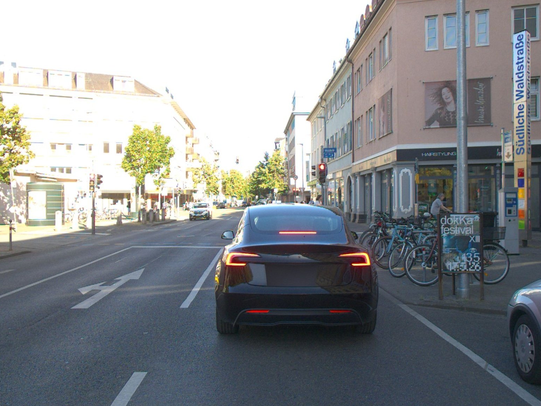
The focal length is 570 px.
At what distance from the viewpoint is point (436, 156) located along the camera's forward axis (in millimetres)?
26704

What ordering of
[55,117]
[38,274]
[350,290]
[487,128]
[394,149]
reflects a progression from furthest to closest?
[55,117]
[394,149]
[487,128]
[38,274]
[350,290]

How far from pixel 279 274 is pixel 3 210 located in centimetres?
3963

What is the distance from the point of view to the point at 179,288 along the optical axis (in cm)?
993

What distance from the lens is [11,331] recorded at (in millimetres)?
6750

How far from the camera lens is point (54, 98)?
79.1m

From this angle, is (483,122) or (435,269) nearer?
(435,269)

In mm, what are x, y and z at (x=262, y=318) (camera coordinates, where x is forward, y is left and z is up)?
(5744, 79, -1116)

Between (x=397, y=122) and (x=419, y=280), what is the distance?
18452mm

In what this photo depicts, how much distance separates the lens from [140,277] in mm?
11283

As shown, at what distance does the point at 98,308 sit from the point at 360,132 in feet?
104

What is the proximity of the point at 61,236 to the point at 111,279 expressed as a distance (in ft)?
57.3

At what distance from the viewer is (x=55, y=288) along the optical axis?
10306 mm

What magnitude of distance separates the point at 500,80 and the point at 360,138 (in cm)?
1313

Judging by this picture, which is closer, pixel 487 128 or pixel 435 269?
pixel 435 269

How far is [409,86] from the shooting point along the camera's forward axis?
27.2 meters

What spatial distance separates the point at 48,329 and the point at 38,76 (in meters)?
81.0

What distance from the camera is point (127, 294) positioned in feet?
30.5

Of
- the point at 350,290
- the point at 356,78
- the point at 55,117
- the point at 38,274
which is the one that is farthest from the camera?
the point at 55,117

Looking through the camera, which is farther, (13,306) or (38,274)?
(38,274)

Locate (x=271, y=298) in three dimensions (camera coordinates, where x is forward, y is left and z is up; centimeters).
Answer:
(575, -1, -93)

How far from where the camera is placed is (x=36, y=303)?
8825 millimetres

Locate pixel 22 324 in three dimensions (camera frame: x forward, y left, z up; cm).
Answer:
(711, 309, -145)
